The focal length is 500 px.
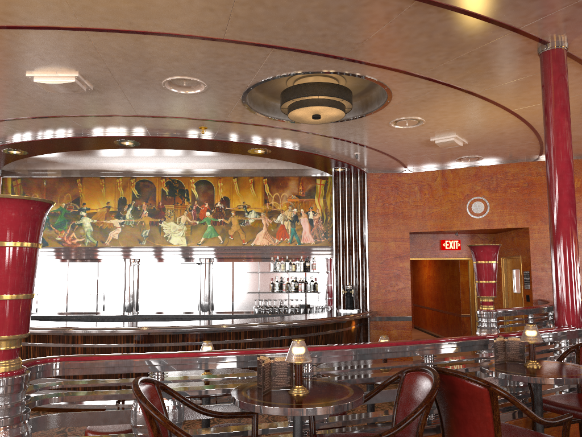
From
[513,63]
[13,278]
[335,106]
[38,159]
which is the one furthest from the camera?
[38,159]

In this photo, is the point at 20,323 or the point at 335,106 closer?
the point at 20,323

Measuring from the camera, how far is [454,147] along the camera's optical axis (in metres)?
7.44

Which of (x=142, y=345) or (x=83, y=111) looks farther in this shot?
(x=142, y=345)

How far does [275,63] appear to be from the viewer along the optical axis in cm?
461

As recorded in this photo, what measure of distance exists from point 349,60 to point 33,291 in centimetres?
334

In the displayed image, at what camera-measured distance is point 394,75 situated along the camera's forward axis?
4.92 metres

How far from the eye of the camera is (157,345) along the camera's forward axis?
644 cm

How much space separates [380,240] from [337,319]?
2.27 meters

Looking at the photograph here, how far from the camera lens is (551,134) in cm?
418

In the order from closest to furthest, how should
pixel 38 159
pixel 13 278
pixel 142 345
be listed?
pixel 13 278
pixel 142 345
pixel 38 159

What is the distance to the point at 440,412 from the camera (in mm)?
2642

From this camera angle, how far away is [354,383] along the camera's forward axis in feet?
9.53

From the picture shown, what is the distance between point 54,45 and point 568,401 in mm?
4727

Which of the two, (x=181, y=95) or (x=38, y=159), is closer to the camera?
(x=181, y=95)

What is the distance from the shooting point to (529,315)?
630 centimetres

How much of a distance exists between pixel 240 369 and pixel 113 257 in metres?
6.29

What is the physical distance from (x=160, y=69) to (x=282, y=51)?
121 centimetres

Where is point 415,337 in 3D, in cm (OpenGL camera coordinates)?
(337, -302, -1363)

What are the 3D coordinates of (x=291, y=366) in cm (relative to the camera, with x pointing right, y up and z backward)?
(0, -70, -249)

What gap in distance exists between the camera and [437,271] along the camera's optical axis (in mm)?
13374

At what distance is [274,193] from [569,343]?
6357mm

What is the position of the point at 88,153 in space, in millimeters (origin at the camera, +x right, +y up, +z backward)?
(-3551, 1253, -8833)
